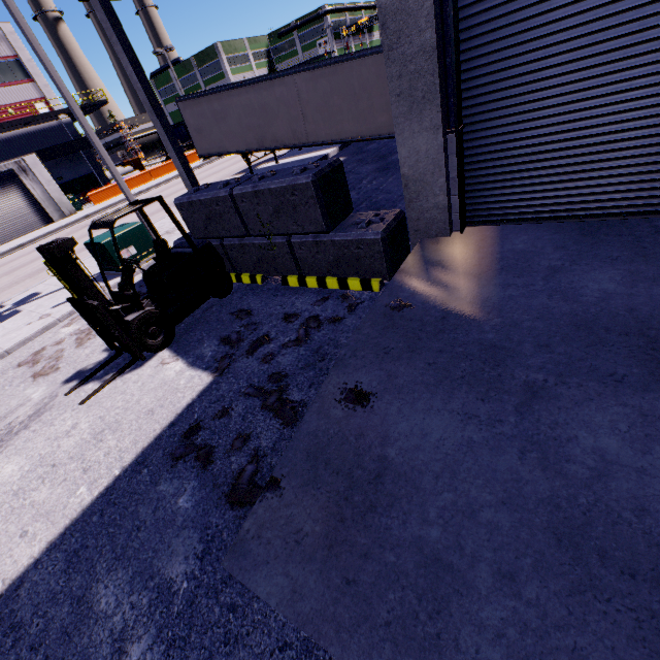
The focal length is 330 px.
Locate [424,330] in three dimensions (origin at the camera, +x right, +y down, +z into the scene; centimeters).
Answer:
(110, 1, 386)

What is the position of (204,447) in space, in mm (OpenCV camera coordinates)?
(-1485, 1387, 3910)

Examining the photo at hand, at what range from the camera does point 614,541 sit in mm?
2076

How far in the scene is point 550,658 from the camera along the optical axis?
1.85 meters

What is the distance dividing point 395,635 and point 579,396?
7.38ft

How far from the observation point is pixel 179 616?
2.60 metres

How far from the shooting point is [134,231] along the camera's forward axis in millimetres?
10031

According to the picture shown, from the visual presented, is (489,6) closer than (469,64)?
Yes

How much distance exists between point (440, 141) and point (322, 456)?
4.49 metres

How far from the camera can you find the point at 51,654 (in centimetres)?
265

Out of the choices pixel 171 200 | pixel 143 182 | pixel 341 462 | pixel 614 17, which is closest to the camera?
pixel 341 462

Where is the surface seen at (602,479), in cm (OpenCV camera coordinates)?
(191, 104, 231)

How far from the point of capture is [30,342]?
8133mm

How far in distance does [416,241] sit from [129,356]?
5.69 m

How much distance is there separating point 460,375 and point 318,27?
90.9 m

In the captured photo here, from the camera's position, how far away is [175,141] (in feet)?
25.5

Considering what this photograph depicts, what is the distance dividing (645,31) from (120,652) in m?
7.48

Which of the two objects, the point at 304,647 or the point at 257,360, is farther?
the point at 257,360

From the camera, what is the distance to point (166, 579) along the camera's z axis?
2.85m

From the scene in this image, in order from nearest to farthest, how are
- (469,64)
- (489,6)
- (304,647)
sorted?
(304,647) → (489,6) → (469,64)

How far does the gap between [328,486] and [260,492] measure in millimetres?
760

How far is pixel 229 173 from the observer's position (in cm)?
2355

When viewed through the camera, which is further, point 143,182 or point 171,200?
point 143,182
